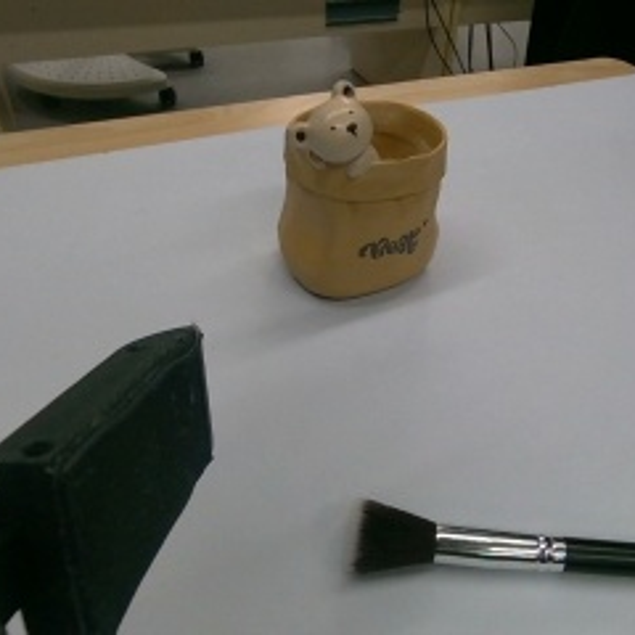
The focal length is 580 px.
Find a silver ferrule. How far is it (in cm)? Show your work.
Location: (472, 549)
Edge pixels: (438, 543), (565, 557)
Apparent span = √((565 − 438)² + (557 − 543)²) = 128 px
Physical span ≈ 4.5 cm
Depth = focal length × physical span ÷ apparent span = 580 × 4.5 ÷ 128 = 20.4 cm
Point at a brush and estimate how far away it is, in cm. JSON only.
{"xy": [400, 541], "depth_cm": 19.9}
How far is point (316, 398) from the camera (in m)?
0.25
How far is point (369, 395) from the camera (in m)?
0.26
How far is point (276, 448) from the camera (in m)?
0.23
